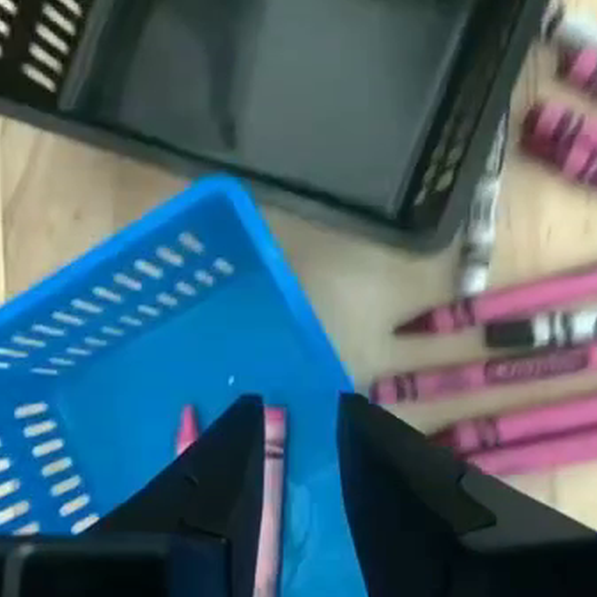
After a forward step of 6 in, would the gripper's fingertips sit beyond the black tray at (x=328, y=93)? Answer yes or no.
yes
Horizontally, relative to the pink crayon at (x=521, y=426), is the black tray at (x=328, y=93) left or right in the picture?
left
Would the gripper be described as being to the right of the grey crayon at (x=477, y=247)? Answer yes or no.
no
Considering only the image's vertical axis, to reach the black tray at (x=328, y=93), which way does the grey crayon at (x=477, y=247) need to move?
up
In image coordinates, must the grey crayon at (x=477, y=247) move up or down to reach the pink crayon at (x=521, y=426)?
down
